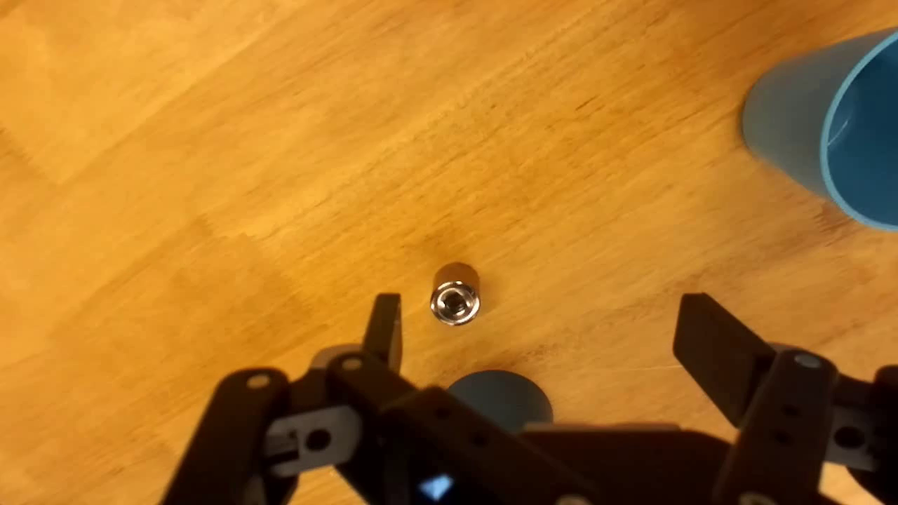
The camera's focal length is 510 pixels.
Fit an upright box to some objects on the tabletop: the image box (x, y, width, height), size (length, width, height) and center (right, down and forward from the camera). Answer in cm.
silver metal socket: [431, 262, 50, 63], [2.4, 2.3, 3.9], [0.5, 2.0, 28.2] cm

